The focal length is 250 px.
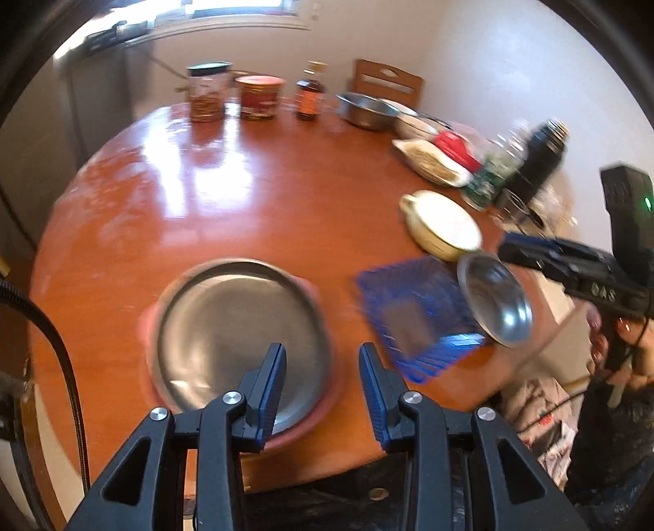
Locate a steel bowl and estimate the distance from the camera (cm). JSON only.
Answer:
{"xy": [366, 110], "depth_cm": 47.2}

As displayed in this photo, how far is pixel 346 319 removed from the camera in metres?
0.254

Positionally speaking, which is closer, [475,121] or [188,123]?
[188,123]

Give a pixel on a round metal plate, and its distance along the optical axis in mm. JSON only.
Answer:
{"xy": [241, 331], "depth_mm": 188}

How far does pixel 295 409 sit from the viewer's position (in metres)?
0.167

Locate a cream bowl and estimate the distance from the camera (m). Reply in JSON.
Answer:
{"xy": [446, 225], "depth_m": 0.309}

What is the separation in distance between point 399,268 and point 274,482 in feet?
0.770

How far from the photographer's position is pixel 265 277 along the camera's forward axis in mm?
201

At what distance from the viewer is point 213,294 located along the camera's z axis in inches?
7.57

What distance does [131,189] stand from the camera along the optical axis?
28.5cm

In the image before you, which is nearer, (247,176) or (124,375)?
(124,375)

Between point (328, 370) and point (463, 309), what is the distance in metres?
0.169

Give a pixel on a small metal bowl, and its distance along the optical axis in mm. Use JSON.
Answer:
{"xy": [495, 302], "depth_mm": 304}

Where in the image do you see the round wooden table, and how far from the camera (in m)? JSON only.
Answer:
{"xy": [254, 213], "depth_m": 0.304}

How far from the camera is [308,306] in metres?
0.197

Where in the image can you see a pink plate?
(323, 402)

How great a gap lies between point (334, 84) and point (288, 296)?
1444mm

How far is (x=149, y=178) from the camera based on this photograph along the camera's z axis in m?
0.304

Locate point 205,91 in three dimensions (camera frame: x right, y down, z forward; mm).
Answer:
(-249, -405, 363)

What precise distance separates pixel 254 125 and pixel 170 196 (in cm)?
27.1

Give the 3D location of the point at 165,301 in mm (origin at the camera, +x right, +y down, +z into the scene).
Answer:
(-126, 13, 170)

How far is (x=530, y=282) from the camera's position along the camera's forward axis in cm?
37.5

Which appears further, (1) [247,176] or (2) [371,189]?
(2) [371,189]
